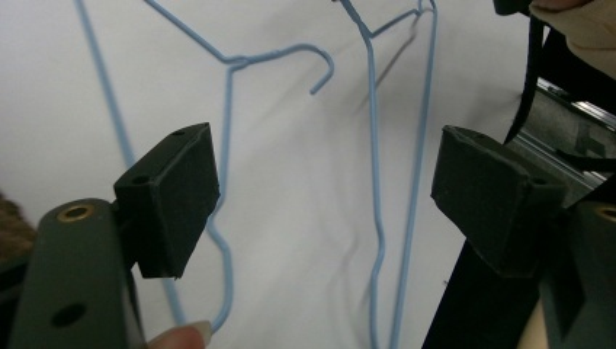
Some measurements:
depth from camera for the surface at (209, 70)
around 281 millimetres
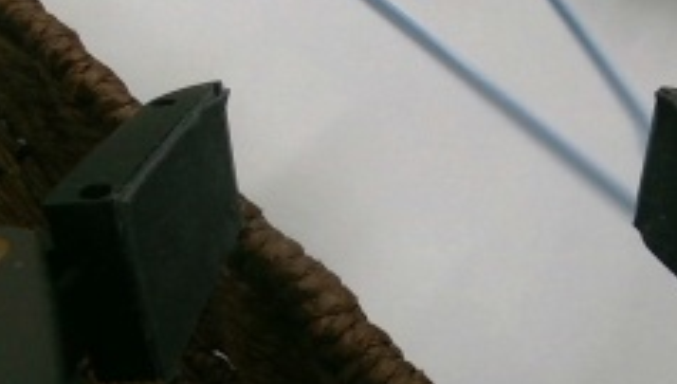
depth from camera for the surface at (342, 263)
around 240 millimetres
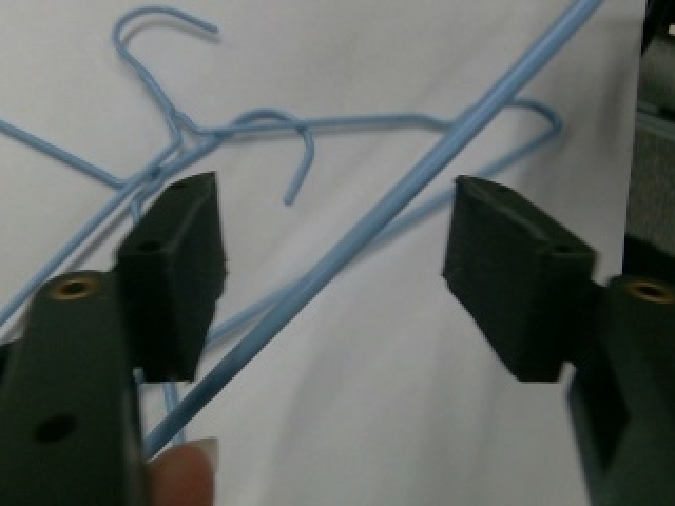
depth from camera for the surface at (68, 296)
around 76 millimetres
